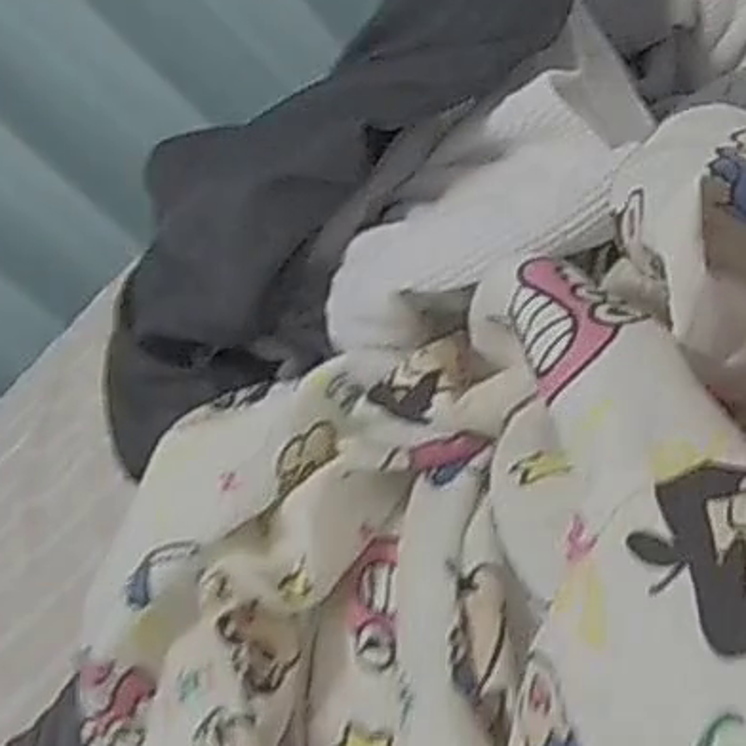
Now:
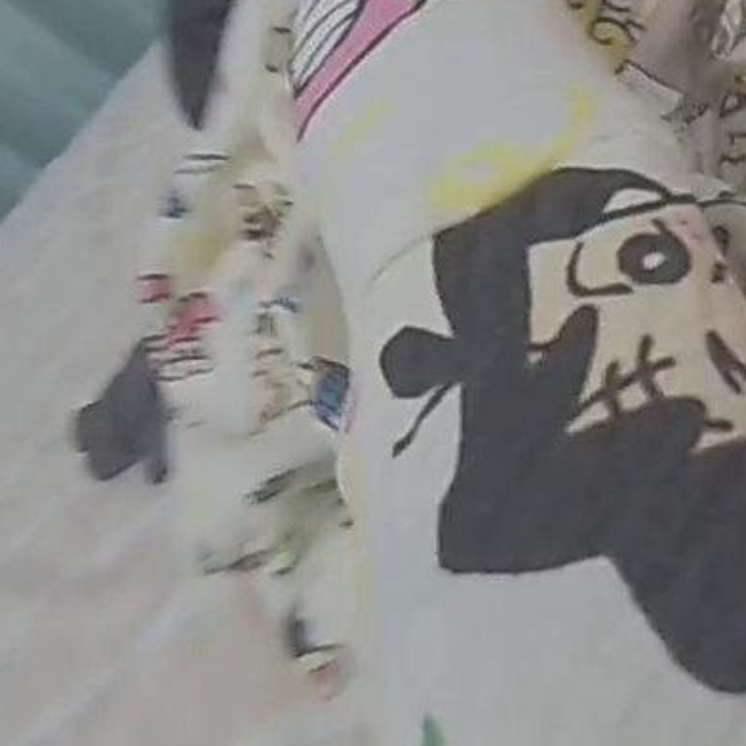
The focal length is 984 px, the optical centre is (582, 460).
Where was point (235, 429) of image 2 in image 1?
out of view
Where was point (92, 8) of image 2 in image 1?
[32, 242]
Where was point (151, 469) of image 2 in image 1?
out of view
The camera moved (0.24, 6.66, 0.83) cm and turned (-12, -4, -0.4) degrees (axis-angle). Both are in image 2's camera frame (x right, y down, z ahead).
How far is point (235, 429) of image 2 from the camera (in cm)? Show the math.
Match in image 1: out of view, so can't triangulate
Estimated depth ≈ 30.7 cm
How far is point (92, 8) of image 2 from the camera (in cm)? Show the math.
Match in image 1: (32, 242)
Lens distortion: too large to triangulate
Estimated depth ≈ 120.1 cm
